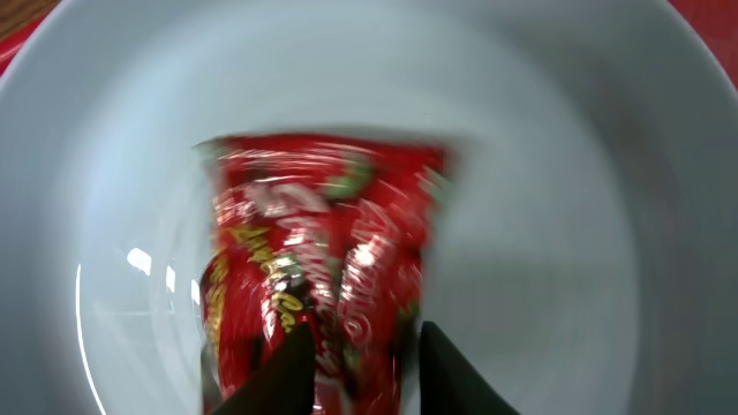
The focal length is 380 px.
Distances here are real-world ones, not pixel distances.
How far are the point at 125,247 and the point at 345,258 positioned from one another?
2.25 inches

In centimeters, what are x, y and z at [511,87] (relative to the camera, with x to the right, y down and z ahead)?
(3.5, -3.0, 9.2)

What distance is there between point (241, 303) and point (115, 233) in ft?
0.123

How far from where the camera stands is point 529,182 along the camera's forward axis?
0.092 m

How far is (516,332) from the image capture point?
0.095 meters

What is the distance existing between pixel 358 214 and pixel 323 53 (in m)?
0.040

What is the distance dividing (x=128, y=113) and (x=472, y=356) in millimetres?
106

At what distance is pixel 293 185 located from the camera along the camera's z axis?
0.303 ft

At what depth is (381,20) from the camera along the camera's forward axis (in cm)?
9.0

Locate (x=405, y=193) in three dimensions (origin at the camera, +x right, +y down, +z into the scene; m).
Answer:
(0.009, -0.004, 0.092)

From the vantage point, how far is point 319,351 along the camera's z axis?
0.089 meters

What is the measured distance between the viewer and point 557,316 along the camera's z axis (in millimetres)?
95

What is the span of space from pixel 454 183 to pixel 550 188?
2.3 cm

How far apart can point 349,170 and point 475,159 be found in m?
0.031

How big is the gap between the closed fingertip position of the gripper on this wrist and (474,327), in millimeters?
28

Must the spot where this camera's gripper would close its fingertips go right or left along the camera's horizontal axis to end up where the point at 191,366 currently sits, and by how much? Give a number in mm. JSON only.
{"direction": "left", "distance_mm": 44}

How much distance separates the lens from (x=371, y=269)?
0.296 feet

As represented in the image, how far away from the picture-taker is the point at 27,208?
3.60 inches

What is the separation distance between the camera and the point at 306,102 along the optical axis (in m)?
0.093

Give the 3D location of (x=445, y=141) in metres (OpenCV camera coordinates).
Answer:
(0.019, -0.017, 0.094)

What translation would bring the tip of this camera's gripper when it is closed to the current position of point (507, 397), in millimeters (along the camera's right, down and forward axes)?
(37, 15, 1)
